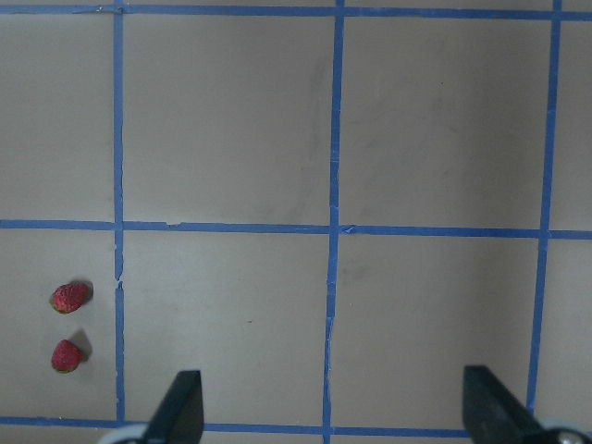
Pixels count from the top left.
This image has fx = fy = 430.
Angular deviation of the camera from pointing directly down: 5 deg
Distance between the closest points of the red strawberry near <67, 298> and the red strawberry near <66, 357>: 3.3 centimeters
